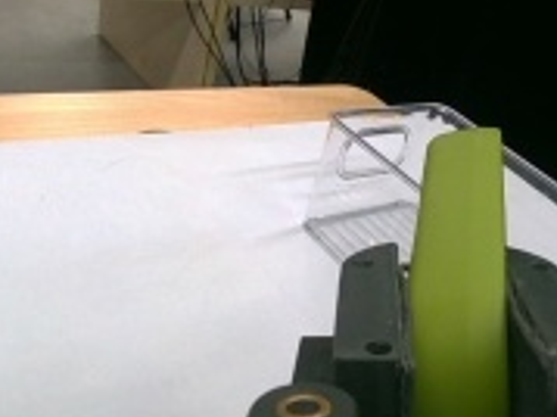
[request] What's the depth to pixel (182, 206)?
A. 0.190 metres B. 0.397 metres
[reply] B
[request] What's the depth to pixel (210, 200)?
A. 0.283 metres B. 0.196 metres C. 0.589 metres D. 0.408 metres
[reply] D
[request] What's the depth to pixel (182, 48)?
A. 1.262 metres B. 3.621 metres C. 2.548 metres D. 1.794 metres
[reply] D
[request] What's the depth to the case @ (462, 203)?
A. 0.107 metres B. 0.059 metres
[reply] A
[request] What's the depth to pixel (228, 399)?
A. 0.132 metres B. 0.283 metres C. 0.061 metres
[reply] B
